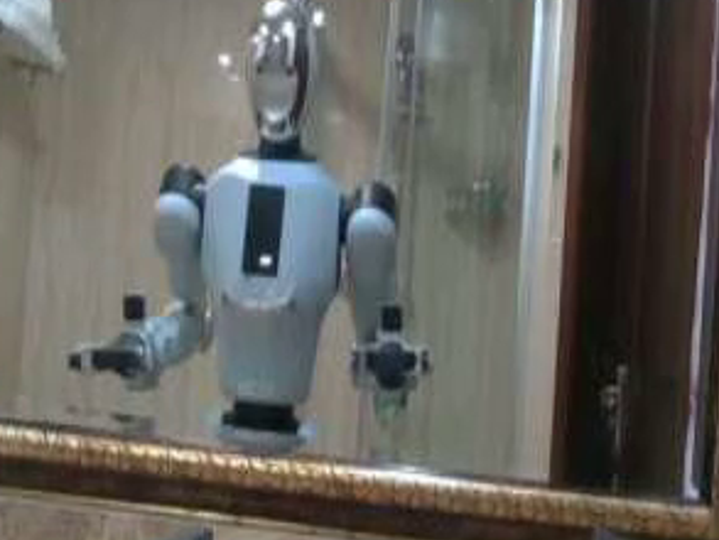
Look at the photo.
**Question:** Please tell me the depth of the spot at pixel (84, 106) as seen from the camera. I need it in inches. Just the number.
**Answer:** 129.4

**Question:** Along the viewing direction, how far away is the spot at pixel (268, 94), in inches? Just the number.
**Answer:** 59.0

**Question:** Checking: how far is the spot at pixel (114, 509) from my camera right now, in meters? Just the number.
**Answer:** 0.760

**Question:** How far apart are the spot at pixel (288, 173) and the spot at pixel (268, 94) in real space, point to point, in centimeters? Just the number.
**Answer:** 16.5

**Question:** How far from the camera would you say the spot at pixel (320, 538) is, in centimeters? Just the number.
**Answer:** 75.2

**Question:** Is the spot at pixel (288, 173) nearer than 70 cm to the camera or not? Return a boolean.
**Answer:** false

